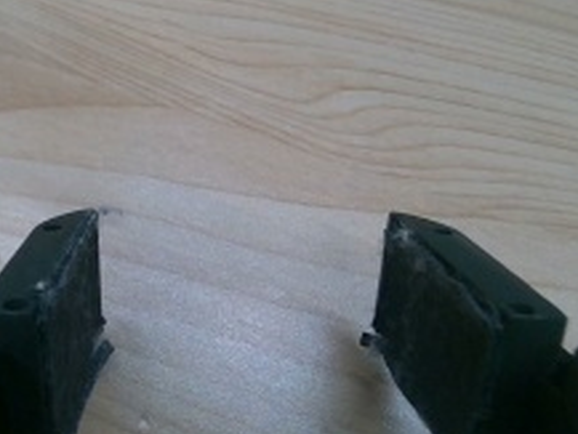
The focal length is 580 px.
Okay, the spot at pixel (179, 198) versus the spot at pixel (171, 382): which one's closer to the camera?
spot at pixel (171, 382)

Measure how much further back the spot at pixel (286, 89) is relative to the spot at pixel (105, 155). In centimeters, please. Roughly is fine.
2

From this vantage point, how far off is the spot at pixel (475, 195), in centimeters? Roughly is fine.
14

